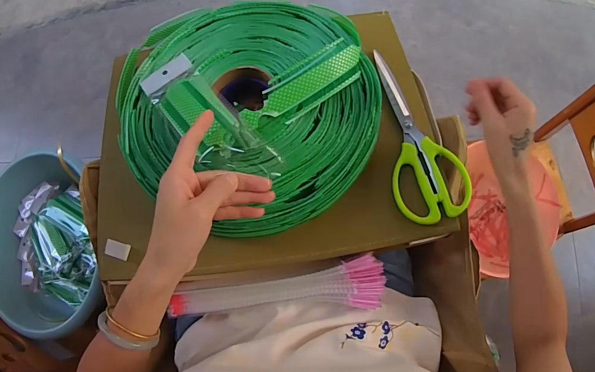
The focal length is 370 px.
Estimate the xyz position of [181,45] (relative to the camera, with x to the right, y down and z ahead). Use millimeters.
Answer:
(-159, -184, 451)

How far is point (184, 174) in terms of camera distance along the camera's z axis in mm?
296

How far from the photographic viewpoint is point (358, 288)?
390 mm

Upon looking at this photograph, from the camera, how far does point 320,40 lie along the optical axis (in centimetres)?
43.9

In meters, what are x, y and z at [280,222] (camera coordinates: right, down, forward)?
(-0.018, 0.037, 0.375)

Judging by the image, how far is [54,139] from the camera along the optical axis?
1079 mm

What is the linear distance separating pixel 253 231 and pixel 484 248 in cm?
46.9

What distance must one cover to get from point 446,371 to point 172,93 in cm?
44.7

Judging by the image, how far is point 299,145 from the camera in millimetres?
399

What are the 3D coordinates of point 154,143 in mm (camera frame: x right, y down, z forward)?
(-168, -47, 407)

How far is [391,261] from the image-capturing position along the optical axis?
47.4cm

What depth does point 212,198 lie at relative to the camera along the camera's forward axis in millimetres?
292

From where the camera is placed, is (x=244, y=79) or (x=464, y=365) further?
(x=244, y=79)

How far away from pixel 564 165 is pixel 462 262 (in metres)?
0.867

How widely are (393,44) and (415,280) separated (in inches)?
13.36

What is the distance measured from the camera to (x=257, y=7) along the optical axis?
1.541 ft

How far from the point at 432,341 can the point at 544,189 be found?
404mm

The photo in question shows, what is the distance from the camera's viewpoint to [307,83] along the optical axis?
40.3 cm

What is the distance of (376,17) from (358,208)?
0.979 feet
